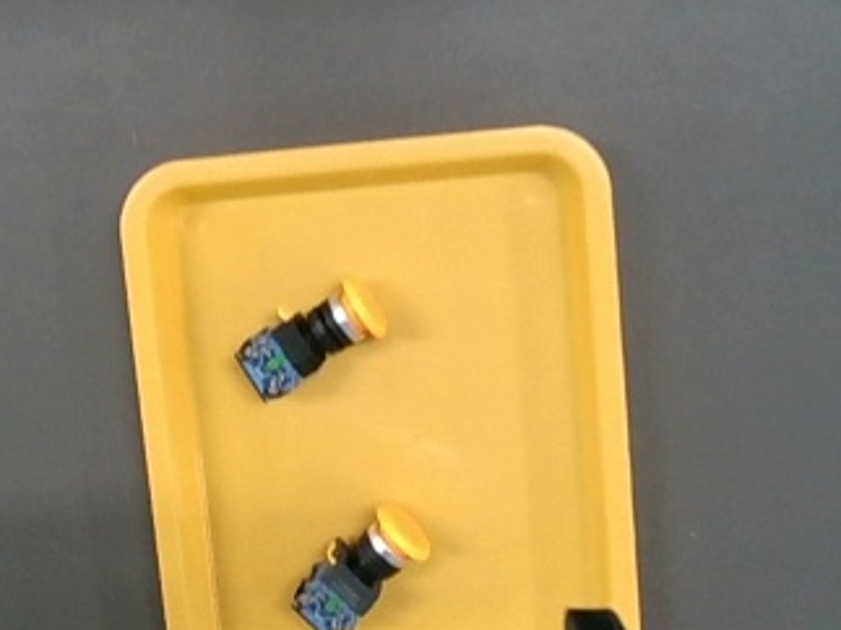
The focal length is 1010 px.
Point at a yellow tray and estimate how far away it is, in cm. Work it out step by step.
Location: (477, 417)
Edges: (146, 455), (623, 421)
Apparent size = √((623 − 146)² + (455 − 421)²) = 478 px
Actual size ≈ 26.3 cm
Distance = focal length × actual size ÷ apparent size = 1010 × 26.3 ÷ 478 = 55.6 cm
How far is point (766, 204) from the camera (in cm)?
55.0
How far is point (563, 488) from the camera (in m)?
0.57
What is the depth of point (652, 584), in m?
0.58
